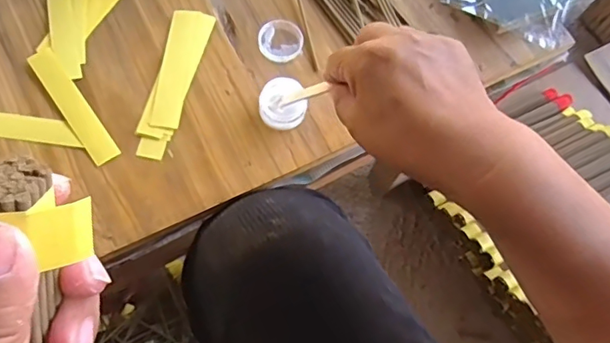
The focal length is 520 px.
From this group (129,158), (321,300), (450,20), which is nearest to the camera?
(321,300)

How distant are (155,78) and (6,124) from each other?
117 mm

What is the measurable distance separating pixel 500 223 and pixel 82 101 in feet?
1.024

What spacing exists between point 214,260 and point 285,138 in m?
0.113

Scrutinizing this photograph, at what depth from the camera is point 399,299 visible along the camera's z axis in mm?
370

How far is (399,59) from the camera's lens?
268mm

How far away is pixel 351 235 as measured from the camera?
37.4 centimetres

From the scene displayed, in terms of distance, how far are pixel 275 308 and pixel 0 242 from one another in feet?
0.779

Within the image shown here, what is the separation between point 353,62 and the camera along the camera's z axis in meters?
0.280

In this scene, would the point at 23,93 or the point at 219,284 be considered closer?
the point at 219,284

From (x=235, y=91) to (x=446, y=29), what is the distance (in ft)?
0.645

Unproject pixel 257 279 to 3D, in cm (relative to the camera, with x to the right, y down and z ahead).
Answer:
(-3.2, 7.0, 34.0)

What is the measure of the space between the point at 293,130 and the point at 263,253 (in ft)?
0.370

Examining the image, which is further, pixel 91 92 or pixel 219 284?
pixel 91 92

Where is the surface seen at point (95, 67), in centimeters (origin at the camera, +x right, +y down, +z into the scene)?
(-17.1, -8.5, 40.8)

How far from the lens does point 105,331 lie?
732mm

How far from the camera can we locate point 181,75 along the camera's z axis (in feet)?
1.362

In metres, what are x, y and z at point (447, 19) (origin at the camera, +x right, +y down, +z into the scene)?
(0.127, -0.137, 0.466)

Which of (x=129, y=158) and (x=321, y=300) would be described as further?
(x=129, y=158)

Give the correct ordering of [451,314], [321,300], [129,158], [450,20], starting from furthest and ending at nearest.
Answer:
1. [451,314]
2. [450,20]
3. [129,158]
4. [321,300]

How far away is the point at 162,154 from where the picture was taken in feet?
1.281

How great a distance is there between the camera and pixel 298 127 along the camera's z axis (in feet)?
1.350

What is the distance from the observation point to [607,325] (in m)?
0.266
